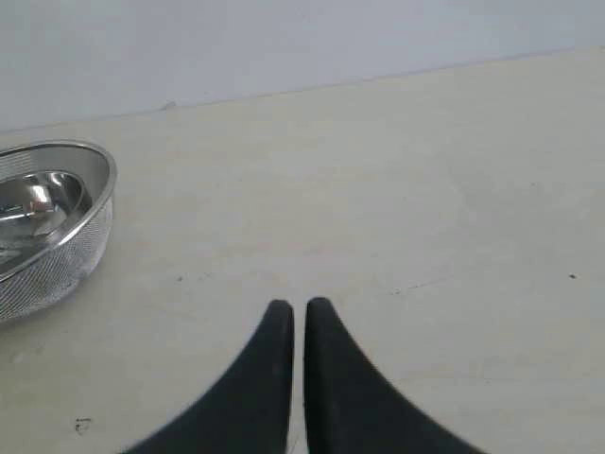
Prompt: Along the approach direction, how far must the gripper still advance to reach the steel bowl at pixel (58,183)? Measure in cm. Number only.
Response: 29.3

Prompt: sideways offset the steel bowl vs gripper
Measure in cm. Number only. Use signs: + is right.
Response: -20.9

